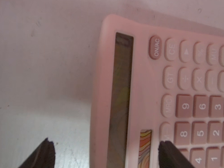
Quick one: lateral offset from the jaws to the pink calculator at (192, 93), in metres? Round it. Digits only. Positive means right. 0.07
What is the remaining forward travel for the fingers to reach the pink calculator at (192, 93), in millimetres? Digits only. 43
